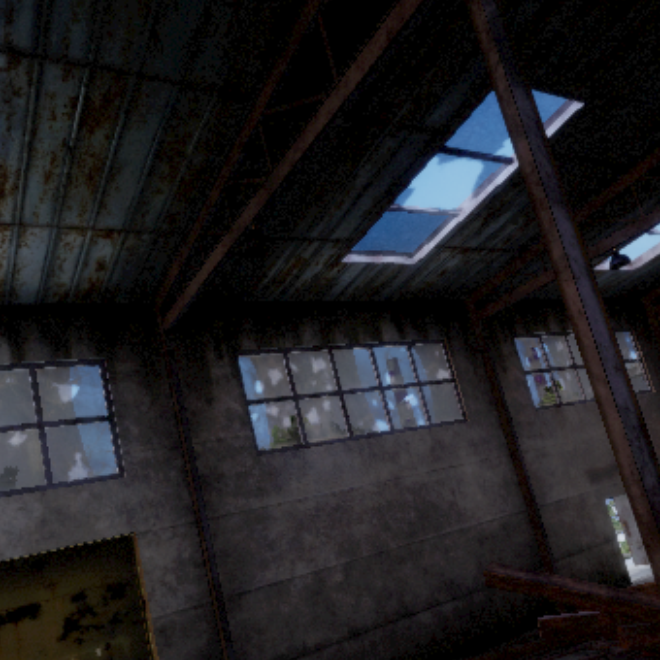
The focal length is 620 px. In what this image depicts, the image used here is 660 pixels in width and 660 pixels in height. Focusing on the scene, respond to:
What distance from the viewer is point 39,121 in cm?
720

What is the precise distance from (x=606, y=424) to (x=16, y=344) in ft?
29.7

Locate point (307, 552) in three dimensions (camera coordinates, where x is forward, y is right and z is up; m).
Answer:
(11.09, -0.42, -4.15)

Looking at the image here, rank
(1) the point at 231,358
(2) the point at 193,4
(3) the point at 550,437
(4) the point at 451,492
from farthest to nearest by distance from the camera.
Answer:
(3) the point at 550,437, (4) the point at 451,492, (1) the point at 231,358, (2) the point at 193,4

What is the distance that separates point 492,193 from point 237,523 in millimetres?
7431

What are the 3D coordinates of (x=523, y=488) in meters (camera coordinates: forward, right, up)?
(14.47, 4.58, -3.82)

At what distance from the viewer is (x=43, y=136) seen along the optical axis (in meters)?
7.41

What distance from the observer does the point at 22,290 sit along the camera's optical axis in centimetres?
992

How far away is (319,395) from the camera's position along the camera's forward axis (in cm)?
1265

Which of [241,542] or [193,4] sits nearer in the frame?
[193,4]

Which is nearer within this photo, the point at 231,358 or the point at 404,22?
the point at 404,22

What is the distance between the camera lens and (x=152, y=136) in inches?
312

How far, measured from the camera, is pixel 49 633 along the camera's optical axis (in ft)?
28.6

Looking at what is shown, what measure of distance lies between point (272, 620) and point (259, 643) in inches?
17.5

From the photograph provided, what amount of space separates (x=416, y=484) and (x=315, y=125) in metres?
8.43

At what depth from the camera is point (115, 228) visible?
9254 millimetres

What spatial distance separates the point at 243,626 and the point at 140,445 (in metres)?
3.52

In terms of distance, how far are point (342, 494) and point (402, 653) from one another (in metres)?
3.24

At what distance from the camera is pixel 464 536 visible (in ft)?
43.0

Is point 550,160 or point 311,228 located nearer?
point 550,160

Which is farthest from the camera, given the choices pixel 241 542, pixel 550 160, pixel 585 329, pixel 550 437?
pixel 550 437

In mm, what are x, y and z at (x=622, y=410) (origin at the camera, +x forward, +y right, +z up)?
(3983, 1879, -538)

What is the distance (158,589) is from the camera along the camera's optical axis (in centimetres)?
954
